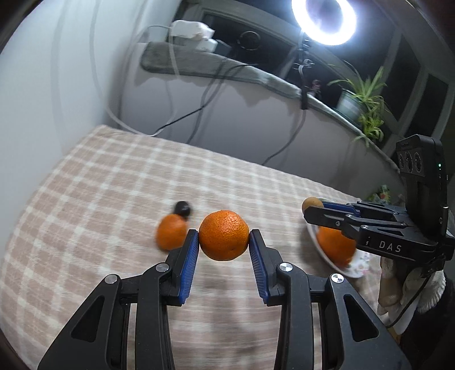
1. Was the camera aimed too far left to have the plate at [359, 265] centred?
yes
2. Would you need to subtract from the plate at [359, 265]'s x-coordinate to reach the centre's x?
yes
